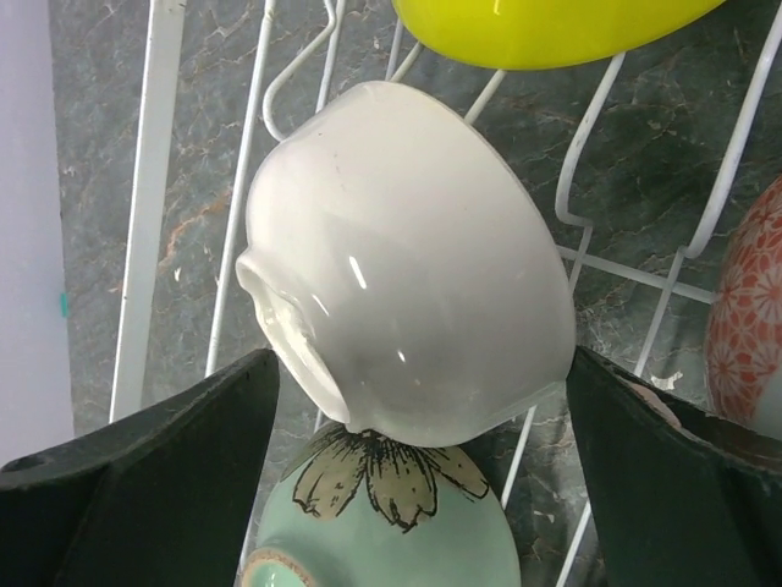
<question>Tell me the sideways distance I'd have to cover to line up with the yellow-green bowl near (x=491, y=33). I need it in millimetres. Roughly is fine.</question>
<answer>right 18 millimeters</answer>
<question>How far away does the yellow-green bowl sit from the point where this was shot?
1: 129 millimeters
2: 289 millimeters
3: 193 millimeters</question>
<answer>1: 129 millimeters</answer>
